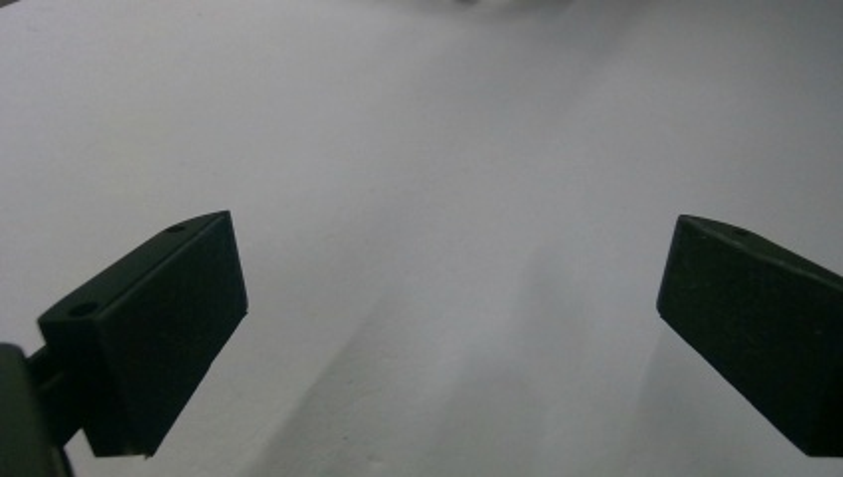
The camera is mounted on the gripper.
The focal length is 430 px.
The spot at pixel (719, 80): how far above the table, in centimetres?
0.0 centimetres
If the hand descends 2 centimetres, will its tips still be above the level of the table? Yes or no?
yes
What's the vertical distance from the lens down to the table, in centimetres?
12.3 centimetres
